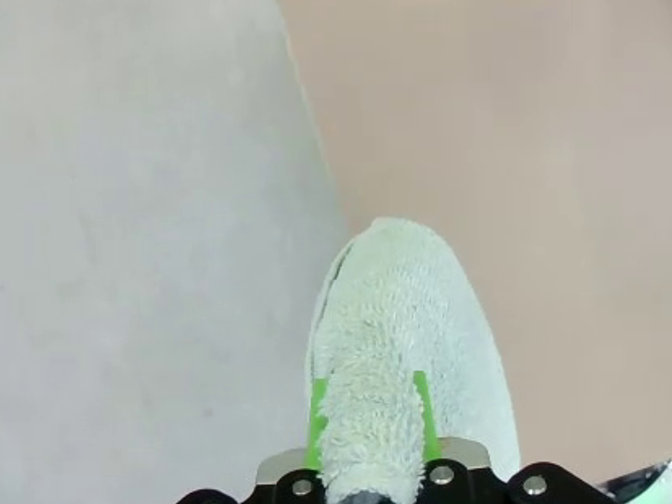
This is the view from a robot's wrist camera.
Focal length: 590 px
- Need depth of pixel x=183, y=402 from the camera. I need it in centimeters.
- around 152.1 centimetres
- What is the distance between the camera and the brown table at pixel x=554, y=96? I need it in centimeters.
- around 52.6 centimetres
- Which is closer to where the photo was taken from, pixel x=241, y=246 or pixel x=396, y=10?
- pixel x=396, y=10
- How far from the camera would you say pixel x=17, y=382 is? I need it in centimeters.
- around 155.1 centimetres
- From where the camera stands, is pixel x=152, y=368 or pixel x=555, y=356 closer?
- pixel x=555, y=356
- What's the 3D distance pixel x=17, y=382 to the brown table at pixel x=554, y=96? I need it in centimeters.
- around 163.4 centimetres
